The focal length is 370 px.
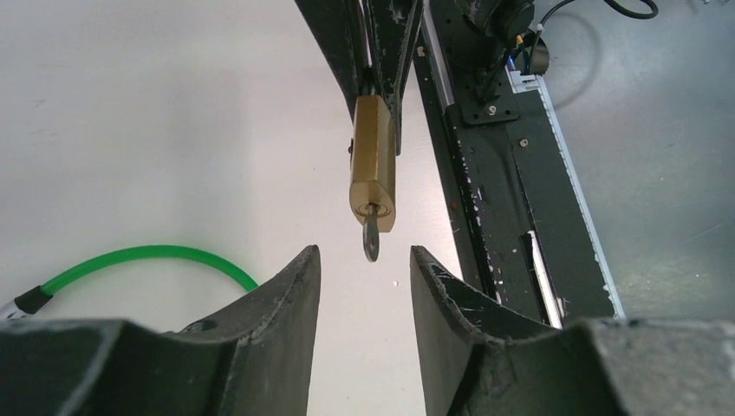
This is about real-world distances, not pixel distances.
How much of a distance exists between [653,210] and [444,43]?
31.2cm

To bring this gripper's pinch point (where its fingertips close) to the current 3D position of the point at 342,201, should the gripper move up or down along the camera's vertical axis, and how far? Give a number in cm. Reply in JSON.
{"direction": "up", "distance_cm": 2.6}

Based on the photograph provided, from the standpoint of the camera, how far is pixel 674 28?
0.501 metres

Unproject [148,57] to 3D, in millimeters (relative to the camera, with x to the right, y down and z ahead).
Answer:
(-269, -185, 450)

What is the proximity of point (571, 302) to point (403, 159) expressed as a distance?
23.3 cm

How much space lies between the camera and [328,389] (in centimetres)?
35.2

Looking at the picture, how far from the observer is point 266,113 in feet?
1.427

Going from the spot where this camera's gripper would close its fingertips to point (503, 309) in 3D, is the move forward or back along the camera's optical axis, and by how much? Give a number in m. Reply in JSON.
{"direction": "back", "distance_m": 0.066}

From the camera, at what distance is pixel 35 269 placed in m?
0.371

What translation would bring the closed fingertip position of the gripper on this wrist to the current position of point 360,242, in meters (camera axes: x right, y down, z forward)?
(-0.007, 0.017, 0.247)

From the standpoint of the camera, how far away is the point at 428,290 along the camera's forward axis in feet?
0.326

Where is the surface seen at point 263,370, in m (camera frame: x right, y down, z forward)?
(-0.018, 0.028, 0.064)

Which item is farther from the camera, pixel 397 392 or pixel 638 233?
pixel 638 233

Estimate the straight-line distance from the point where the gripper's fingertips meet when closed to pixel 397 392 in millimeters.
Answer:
260

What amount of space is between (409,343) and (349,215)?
0.475 feet

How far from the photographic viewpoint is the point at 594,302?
384 mm

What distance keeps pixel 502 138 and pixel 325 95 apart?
0.215 metres

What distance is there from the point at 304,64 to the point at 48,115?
298 millimetres

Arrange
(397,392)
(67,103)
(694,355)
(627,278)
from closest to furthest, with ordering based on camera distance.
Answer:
(694,355) < (397,392) < (627,278) < (67,103)

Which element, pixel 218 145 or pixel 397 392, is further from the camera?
pixel 218 145

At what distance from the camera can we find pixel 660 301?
1.277 ft

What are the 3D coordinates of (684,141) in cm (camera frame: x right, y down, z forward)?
(38.3, -8.2, 44.9)

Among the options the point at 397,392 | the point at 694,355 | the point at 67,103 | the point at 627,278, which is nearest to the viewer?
the point at 694,355

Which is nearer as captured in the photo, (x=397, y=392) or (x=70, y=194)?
(x=397, y=392)

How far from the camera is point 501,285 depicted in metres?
0.387

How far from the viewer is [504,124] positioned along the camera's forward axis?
0.441 meters

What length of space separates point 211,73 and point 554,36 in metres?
0.441
